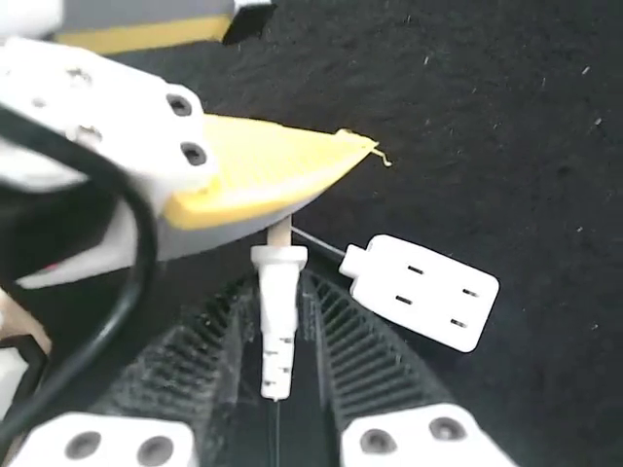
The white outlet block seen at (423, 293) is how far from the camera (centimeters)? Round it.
Roughly 16 cm.

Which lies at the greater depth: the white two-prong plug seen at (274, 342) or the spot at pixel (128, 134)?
The white two-prong plug seen at (274, 342) sits farther back.

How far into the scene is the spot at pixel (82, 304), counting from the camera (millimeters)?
About 179 mm.

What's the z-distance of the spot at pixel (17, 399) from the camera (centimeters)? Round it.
17 cm or so.

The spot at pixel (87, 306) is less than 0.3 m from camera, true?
Yes

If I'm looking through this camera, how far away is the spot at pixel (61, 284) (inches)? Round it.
7 in from the camera.

